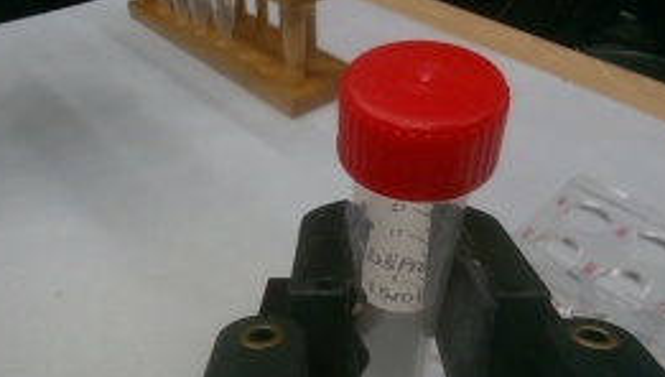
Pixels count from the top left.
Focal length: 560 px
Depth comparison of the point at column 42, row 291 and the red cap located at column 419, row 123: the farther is the point at column 42, row 291.
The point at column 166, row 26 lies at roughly 0.48 m from the camera.
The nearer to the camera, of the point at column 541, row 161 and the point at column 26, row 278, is the point at column 26, row 278.
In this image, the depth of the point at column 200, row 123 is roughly 0.38 m.
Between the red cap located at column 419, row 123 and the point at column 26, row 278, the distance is 0.27 m.
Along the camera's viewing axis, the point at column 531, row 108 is 0.40 m out.
